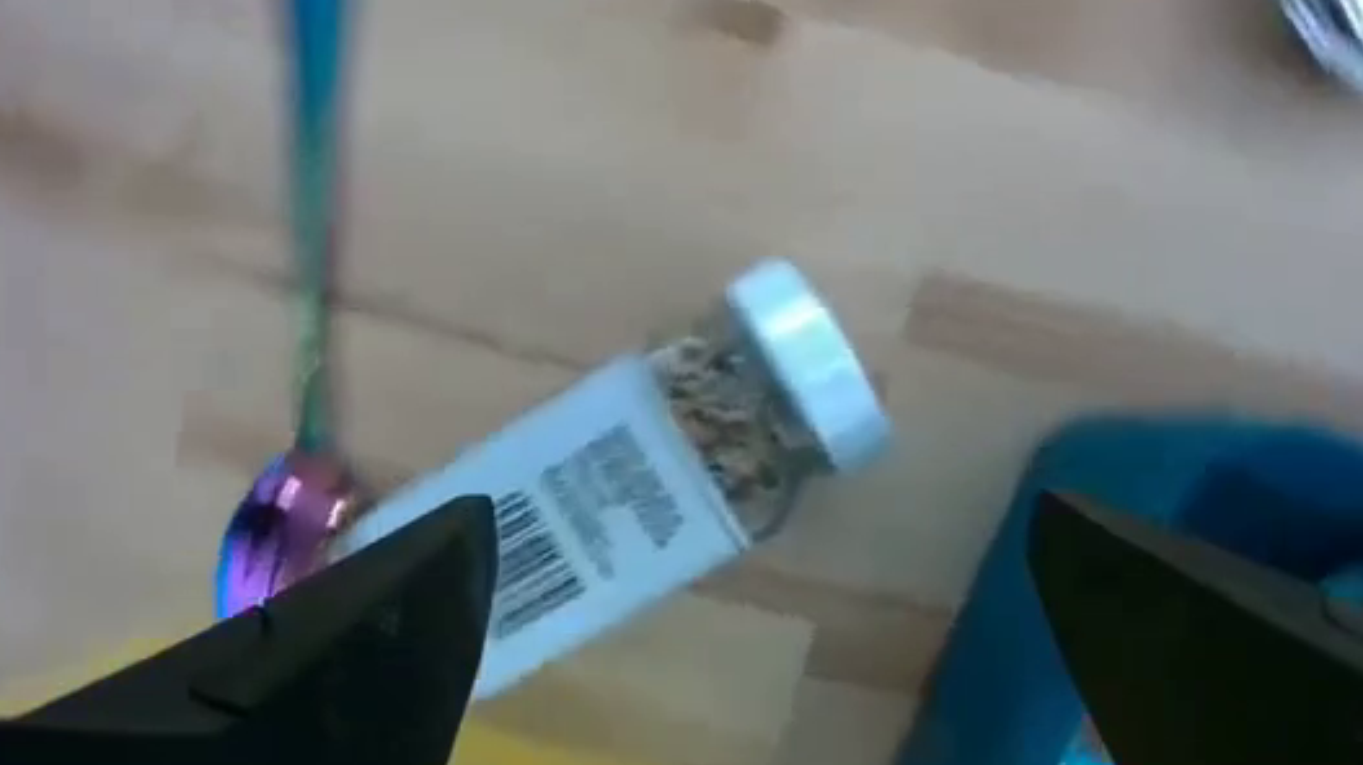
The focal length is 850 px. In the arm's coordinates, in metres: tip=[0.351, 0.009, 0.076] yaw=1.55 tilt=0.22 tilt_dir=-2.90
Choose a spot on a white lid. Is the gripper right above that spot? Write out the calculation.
White lid: pixel (792, 326)
Where the gripper would land: (777, 463)
Error right in the picture ≈ 0.001 m
Error up in the picture ≈ 0.025 m
Picture right, in the arm's axes = (cos(yaw), sin(yaw)) = (cos(1.55), sin(1.55)) = (0.021, 1.000)
Picture up, in the arm's axes = (-sin(yaw), cos(yaw)) = (-1.000, 0.021)
Move = error right · picture right + error up · picture up = 0.001 · (0.021, 1.000) + 0.025 · (-1.000, 0.021) = (-0.025, 0.002) m
Goal = tip + move = (0.351, 0.009) + (-0.025, 0.002) = (0.326, 0.011) m
Distance to move = √((-0.025)² + 0.002²) = 0.025 m
Lined up (within 0.02 m)? 0.025 ≥ 0.02, so no
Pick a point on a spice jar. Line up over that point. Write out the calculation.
Spice jar: pixel (653, 469)
Where the gripper would land: (777, 463)
Error right in the picture ≈ -0.023 m
Error up in the picture ≈ 0.000 m
Picture right, in the arm's axes = (cos(yaw), sin(yaw)) = (cos(1.55), sin(1.55)) = (0.021, 1.000)
Picture up, in the arm's axes = (-sin(yaw), cos(yaw)) = (-1.000, 0.021)
Move = error right · picture right + error up · picture up = -0.023 · (0.021, 1.000) + 0.000 · (-1.000, 0.021) = (0.000, -0.023) m
Goal = tip + move = (0.351, 0.009) + (0.000, -0.023) = (0.351, -0.014) m
Distance to move = √(0.000² + (-0.023)²) = 0.023 m
Lined up already (within 0.02 m)? 0.023 ≥ 0.02, so no
